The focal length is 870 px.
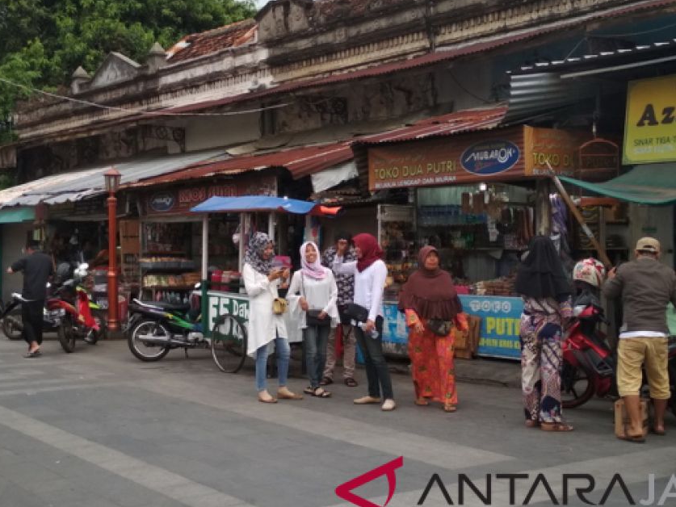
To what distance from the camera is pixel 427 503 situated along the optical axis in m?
5.48

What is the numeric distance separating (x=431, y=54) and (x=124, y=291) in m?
7.14

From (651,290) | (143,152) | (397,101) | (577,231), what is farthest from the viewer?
(143,152)

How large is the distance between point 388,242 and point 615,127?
3.60m

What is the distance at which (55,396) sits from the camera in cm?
953

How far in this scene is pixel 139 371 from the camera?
38.2 ft

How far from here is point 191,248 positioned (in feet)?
54.7

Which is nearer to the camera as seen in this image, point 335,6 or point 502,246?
point 502,246

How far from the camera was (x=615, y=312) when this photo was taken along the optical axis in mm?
8362

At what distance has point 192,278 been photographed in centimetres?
1537

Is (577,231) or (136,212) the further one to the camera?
(136,212)

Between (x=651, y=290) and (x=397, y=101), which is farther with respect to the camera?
(x=397, y=101)

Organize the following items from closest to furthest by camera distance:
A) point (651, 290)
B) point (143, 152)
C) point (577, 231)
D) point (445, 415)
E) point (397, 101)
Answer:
point (651, 290) → point (445, 415) → point (577, 231) → point (397, 101) → point (143, 152)

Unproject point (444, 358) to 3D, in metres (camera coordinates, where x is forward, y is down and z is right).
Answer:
(8.81, 1.06, 1.08)

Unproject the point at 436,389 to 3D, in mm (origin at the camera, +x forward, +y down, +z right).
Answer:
(9129, 1421, 1029)

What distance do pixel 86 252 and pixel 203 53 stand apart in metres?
5.55

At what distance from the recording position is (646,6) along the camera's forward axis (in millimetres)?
10180

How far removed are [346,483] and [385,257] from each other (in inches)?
268

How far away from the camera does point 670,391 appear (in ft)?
26.1

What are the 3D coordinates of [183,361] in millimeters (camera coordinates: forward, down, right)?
(12727, 1580, -2262)

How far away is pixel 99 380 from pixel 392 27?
7832 millimetres

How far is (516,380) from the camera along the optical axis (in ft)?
33.7

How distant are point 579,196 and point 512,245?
5.61 feet
